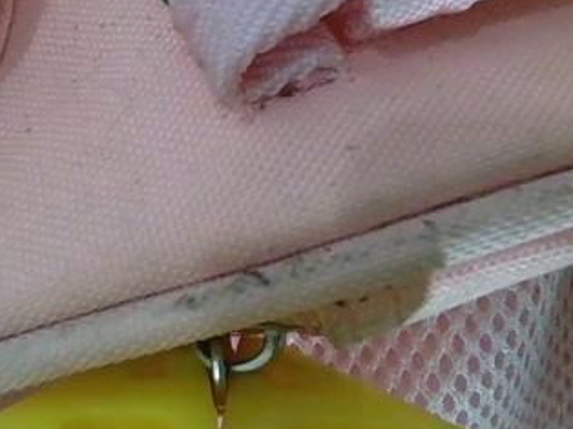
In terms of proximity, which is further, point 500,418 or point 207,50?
point 500,418

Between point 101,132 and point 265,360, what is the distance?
31 mm

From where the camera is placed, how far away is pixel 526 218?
0.233 ft

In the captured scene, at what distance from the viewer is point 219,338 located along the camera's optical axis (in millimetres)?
84

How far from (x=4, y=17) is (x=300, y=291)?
1.91 inches

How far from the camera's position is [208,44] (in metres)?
0.069

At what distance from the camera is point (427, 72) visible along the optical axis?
74mm

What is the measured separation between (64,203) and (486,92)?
0.148ft

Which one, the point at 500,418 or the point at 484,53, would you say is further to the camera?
the point at 500,418

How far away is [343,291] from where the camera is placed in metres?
0.070

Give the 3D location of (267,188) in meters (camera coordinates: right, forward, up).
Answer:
(-0.002, 0.071, 0.003)

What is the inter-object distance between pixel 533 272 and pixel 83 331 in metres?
0.046

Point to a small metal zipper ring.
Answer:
(245, 353)

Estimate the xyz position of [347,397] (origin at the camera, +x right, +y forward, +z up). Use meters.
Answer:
(0.006, 0.076, -0.019)

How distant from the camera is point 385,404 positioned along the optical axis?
0.075 meters

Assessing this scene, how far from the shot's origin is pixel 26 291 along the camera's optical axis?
0.073 metres

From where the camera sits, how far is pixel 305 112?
7.3 cm

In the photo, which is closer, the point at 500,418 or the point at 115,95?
the point at 115,95
